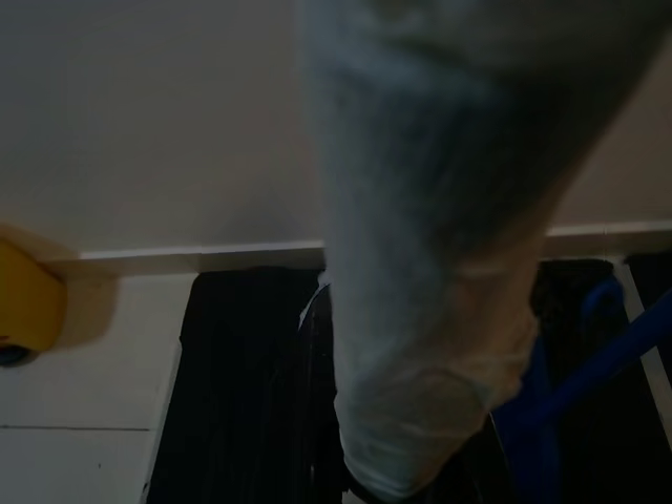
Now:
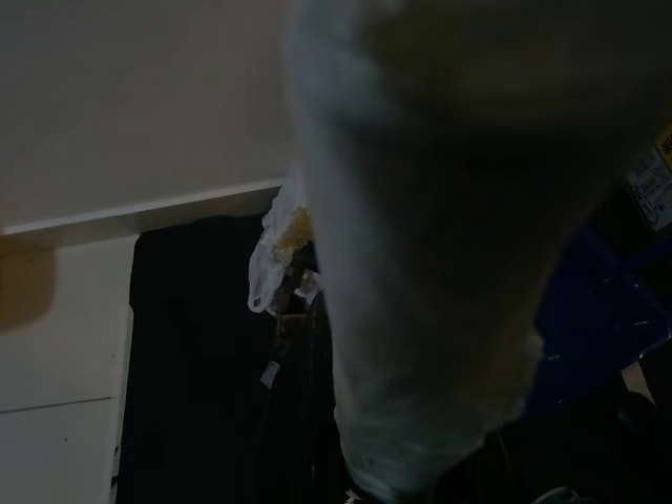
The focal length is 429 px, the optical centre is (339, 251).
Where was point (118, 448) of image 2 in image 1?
[147, 485]
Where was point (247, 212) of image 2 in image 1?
[302, 266]
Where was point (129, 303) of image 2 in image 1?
[179, 338]
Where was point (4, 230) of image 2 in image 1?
[80, 255]
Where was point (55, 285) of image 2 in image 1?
[114, 311]
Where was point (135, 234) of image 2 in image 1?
[195, 273]
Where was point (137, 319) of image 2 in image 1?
[184, 354]
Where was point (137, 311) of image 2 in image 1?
[185, 345]
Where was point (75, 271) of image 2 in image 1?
[134, 300]
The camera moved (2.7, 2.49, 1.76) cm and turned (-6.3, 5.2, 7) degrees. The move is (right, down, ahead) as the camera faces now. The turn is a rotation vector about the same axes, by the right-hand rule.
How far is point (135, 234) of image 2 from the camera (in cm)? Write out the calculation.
Same point in image 1: (195, 273)
Lens distortion: small
Without the rotation = (195, 273) rotated by (6.3, -5.2, -7) degrees = (152, 246)
Shift in x = 152 − 135 = 17 px
Pixels from centre = 152 − 339 = -187 px
Depth = (focal length × move right − pixels from centre × move ahead) ÷ shift = (429 × 2.7 − (-187) × 1.76) ÷ 17 = (1158.3 − (-329.12)) ÷ 17 = 1487.42 ÷ 17 = 87.5 cm
